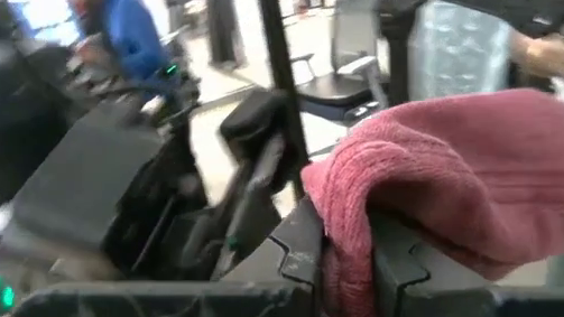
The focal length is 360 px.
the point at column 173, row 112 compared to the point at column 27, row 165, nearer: the point at column 27, row 165
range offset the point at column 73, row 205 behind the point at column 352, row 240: 6.1 cm
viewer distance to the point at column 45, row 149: 17.4 cm
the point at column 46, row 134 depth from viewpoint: 17.3 cm
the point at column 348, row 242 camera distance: 7.9 cm
